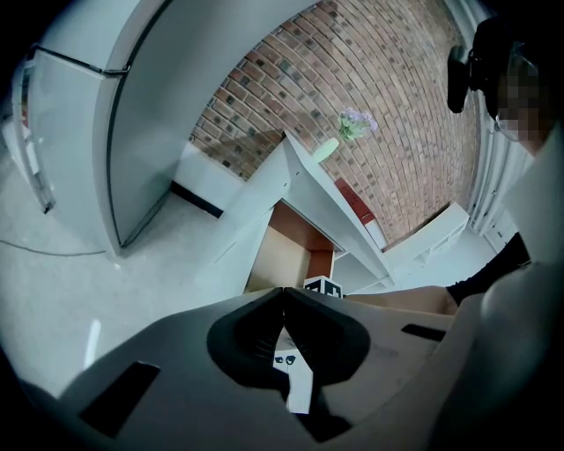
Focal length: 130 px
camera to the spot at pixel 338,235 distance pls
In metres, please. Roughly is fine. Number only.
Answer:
0.36
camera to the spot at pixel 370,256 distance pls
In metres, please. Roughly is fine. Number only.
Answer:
0.45
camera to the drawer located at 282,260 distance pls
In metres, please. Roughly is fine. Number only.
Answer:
0.42
